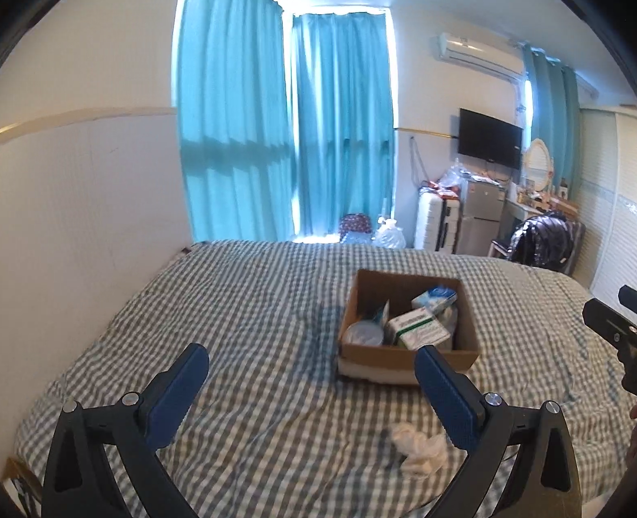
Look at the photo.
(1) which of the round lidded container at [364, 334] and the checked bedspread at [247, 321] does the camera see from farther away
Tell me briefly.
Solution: The checked bedspread, I'd say.
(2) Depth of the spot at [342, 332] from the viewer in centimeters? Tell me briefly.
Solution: Somewhere near 35.3 cm.
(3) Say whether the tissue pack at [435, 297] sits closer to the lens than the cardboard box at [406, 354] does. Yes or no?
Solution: No.
